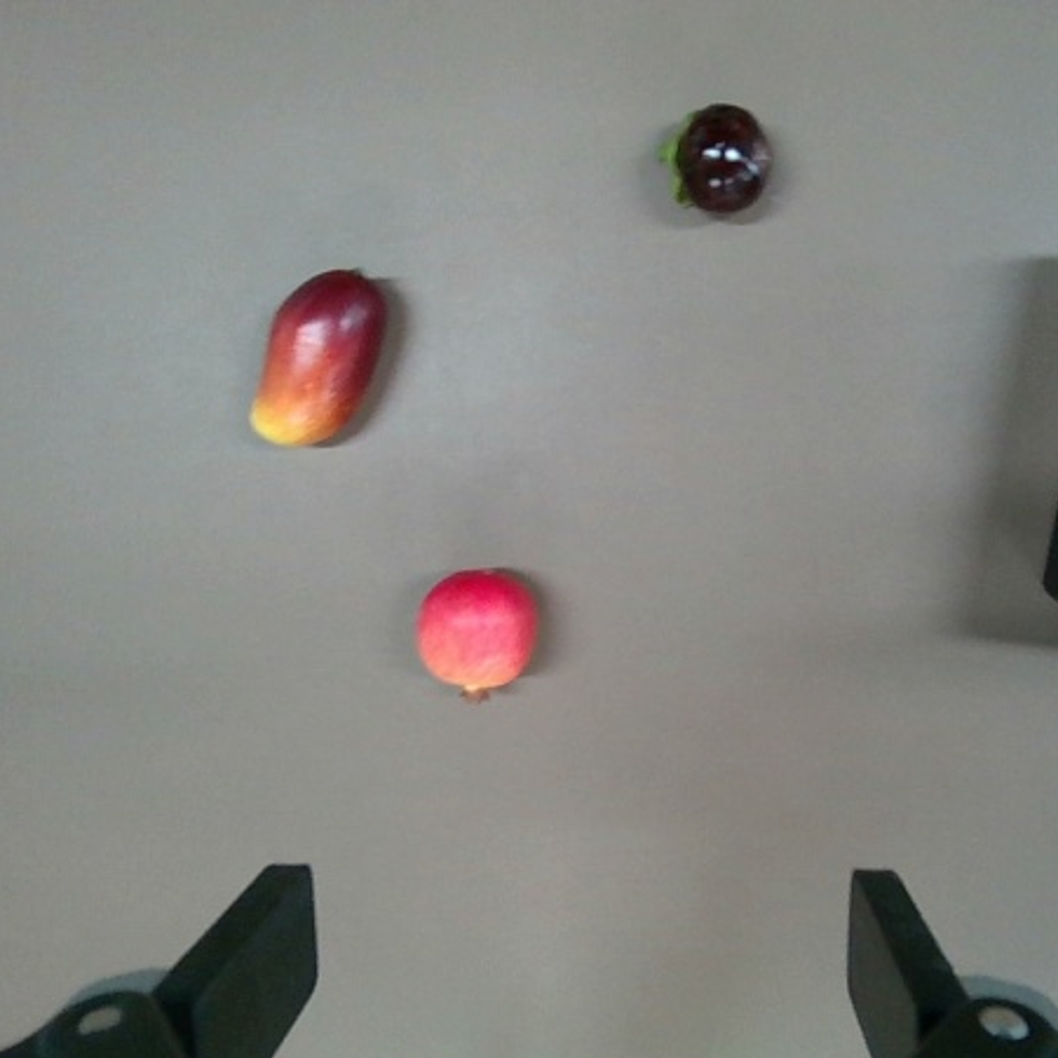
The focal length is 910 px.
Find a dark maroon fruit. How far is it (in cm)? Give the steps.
Position in the image: (716, 158)
Opposite edges: (702, 111), (733, 209)
Apparent size = sqrt((733 - 702)**2 + (209 - 111)**2) = 103 px
Physical size ~ 5.8 cm
Depth = focal length * physical size / apparent size = 910 * 5.8 / 103 = 51.2 cm
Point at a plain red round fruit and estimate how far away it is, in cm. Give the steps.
Position in the image: (477, 620)
Opposite edges: (416, 635), (536, 635)
Apparent size = 536 - 416 = 120 px
Physical size ~ 7.6 cm
Depth = focal length * physical size / apparent size = 910 * 7.6 / 120 = 57.6 cm
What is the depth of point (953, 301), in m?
0.585
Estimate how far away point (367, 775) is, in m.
0.665
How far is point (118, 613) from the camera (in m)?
0.652
